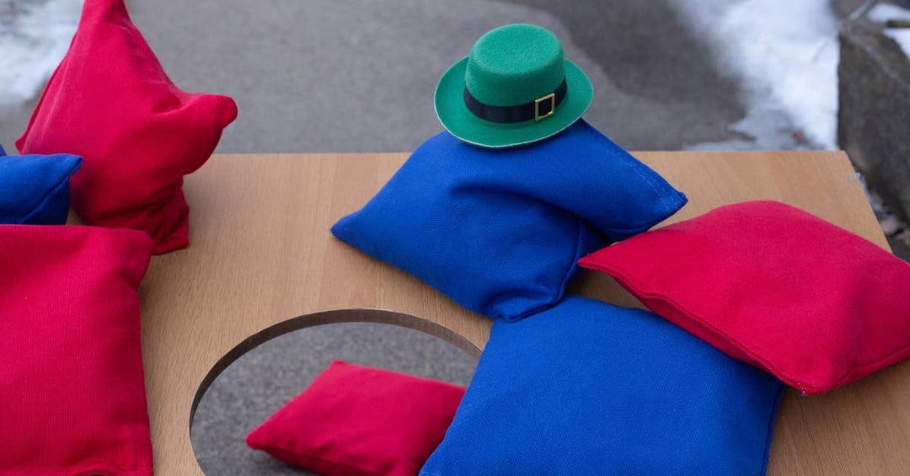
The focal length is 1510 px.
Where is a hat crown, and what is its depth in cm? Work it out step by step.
Pixel: (514, 66)
Endpoints: (465, 79), (561, 52)
Apparent span = √((561 − 465)² + (79 − 52)²) = 100 px
Physical span ≈ 5.6 cm
Distance = focal length × physical span ÷ apparent span = 1510 × 5.6 ÷ 100 = 84.6 cm
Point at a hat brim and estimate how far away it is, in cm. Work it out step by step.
Pixel: (513, 131)
Endpoints: (436, 114), (590, 104)
Apparent span = √((590 − 436)² + (114 − 104)²) = 154 px
Physical span ≈ 8.7 cm
Distance = focal length × physical span ÷ apparent span = 1510 × 8.7 ÷ 154 = 85.3 cm
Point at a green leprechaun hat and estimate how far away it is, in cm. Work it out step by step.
Pixel: (512, 88)
Endpoints: (436, 106), (583, 72)
Apparent span = √((583 − 436)² + (106 − 72)²) = 151 px
Physical span ≈ 8.5 cm
Distance = focal length × physical span ÷ apparent span = 1510 × 8.5 ÷ 151 = 85.0 cm
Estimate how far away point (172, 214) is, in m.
0.922
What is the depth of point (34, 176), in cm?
85.6
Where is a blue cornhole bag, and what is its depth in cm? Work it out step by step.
Pixel: (507, 216)
Endpoints: (334, 235), (682, 194)
Apparent span = √((682 − 334)² + (235 − 194)²) = 350 px
Physical span ≈ 19.6 cm
Distance = focal length × physical span ÷ apparent span = 1510 × 19.6 ÷ 350 = 84.6 cm
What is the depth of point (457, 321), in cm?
88.1
